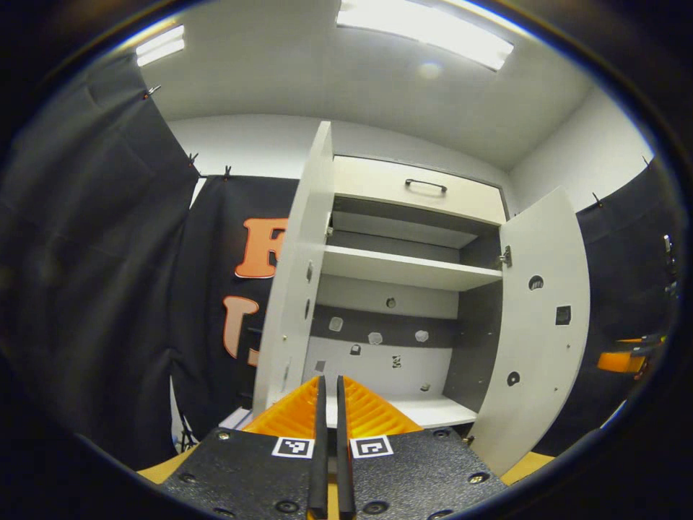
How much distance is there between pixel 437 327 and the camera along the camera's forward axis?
523 mm

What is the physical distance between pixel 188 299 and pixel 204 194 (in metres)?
0.463

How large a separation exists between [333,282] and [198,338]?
1.958 feet

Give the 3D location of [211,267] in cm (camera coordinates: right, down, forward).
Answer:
(-47.7, 3.0, 72.1)

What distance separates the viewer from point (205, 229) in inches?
28.86

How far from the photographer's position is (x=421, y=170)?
399mm

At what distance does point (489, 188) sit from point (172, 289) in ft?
3.441

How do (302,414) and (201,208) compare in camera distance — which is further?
(201,208)

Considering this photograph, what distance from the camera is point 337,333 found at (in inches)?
19.98

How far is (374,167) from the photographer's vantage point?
15.59 inches

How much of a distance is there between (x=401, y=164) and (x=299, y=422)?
1.492 ft

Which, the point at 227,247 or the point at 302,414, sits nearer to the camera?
the point at 302,414

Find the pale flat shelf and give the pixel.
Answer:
(406, 269)

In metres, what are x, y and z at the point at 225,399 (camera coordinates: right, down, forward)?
(-0.464, 0.625, 0.656)

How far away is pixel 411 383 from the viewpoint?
19.25 inches

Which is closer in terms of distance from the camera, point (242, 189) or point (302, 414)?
point (302, 414)

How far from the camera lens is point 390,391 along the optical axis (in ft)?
1.582

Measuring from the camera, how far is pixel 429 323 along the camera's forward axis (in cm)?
52.3
